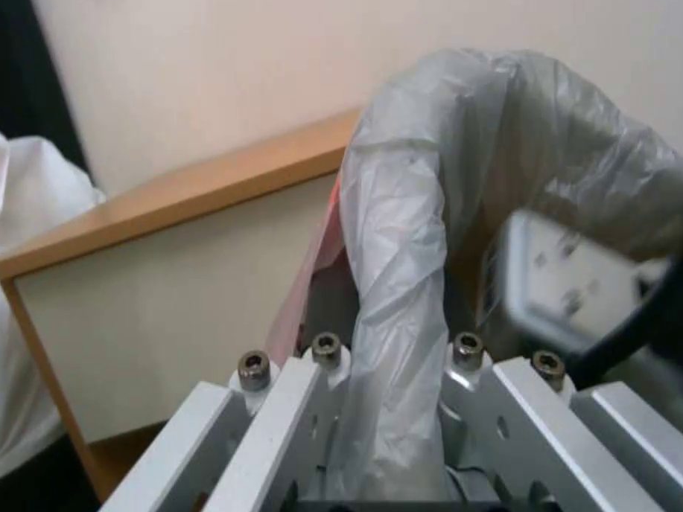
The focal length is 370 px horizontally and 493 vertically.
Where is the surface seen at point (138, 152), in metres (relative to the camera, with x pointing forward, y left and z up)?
(0.617, 0.343, 0.132)

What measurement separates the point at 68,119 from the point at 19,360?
340 mm

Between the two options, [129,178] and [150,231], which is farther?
[129,178]

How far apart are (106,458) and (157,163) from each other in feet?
1.212

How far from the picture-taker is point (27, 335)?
0.339 m

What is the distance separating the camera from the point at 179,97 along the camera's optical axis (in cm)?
59.7

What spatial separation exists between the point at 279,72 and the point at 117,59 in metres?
0.258

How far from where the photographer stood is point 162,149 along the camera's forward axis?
617 millimetres

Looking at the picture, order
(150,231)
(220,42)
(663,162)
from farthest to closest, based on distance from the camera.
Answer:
(220,42) → (150,231) → (663,162)

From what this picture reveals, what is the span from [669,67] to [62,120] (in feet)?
3.267

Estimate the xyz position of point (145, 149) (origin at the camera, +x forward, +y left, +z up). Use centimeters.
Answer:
(61.6, 33.1, 13.6)

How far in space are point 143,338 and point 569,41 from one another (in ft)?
2.260

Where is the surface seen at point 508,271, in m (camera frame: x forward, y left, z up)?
(0.118, -0.054, -0.004)

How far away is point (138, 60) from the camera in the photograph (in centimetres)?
58.2

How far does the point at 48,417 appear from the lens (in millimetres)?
402

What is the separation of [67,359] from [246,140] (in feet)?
1.189

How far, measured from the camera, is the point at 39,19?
1.848ft

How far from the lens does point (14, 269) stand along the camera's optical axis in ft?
1.021

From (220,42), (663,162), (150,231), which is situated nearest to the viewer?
(663,162)

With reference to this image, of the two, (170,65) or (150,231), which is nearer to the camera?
(150,231)

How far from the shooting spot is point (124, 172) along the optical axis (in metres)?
0.624

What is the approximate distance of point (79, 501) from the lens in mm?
412

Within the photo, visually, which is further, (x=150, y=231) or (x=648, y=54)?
(x=648, y=54)
